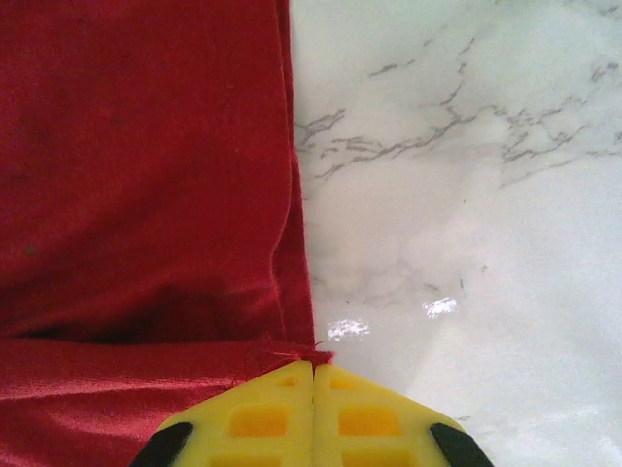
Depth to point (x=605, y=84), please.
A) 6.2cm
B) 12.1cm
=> B
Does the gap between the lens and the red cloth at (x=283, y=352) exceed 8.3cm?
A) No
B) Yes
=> B
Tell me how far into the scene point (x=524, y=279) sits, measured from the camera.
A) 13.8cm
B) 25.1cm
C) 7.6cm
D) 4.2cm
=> A
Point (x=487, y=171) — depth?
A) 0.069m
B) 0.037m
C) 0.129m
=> C
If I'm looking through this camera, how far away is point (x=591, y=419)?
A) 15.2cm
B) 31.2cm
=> A
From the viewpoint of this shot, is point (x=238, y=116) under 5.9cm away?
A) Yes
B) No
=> B
